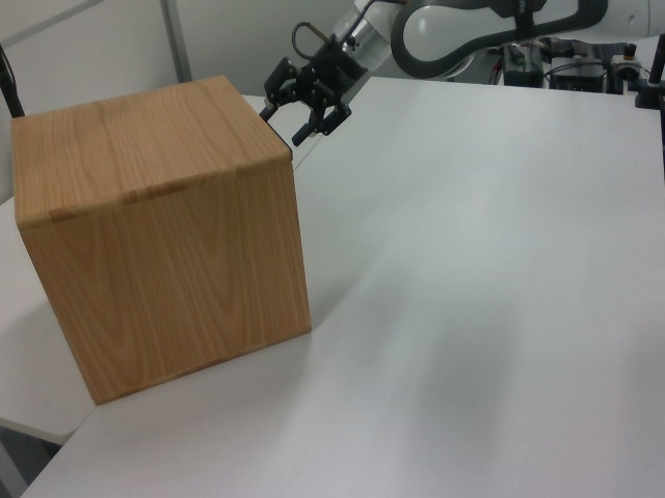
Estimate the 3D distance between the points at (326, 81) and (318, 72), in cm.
1.8
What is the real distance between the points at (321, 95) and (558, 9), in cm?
36.4
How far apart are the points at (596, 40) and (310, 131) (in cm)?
43.5
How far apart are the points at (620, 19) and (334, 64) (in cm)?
38.1
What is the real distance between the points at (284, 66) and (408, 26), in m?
0.22
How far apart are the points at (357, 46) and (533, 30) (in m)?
0.25
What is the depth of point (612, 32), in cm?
78.9
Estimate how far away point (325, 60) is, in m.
0.93
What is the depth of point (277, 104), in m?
0.96
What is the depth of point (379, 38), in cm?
89.4
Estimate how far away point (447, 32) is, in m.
0.78
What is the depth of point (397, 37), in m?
0.81
